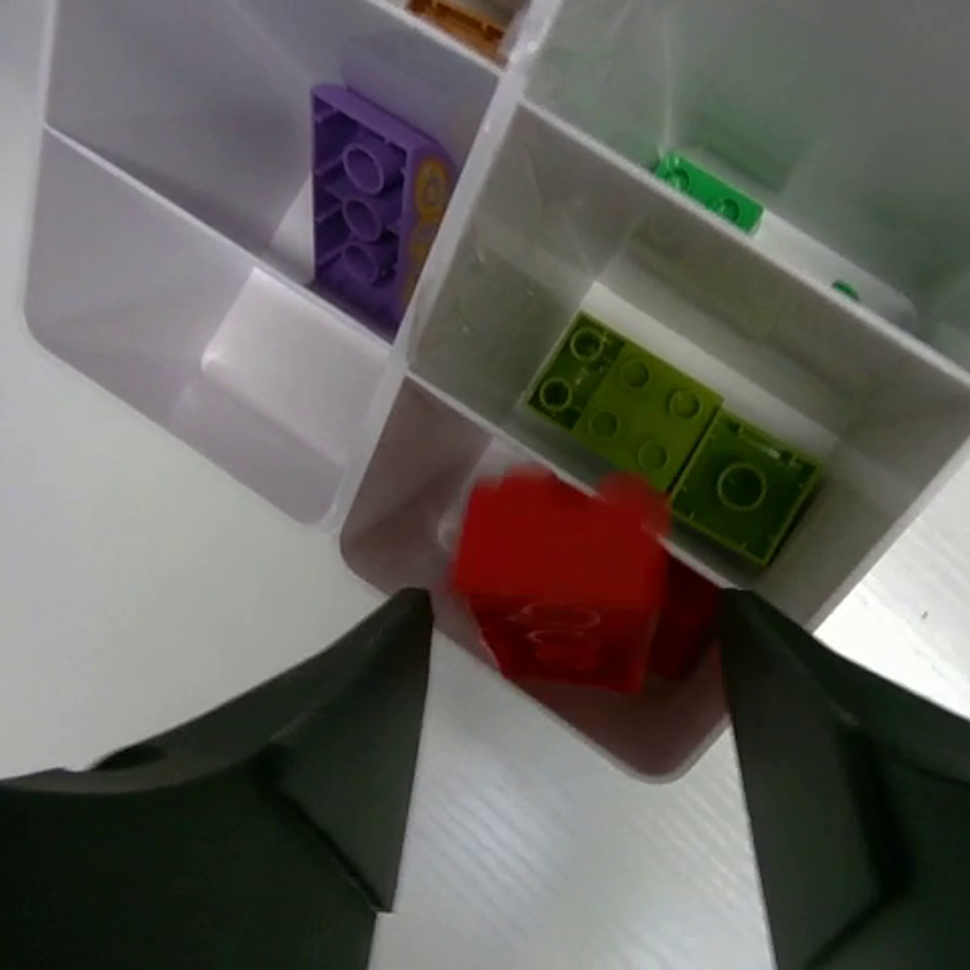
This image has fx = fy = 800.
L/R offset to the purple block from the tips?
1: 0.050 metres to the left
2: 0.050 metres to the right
1
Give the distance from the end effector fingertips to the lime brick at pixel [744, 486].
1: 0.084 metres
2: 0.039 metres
1
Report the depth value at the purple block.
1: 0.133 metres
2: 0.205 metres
2
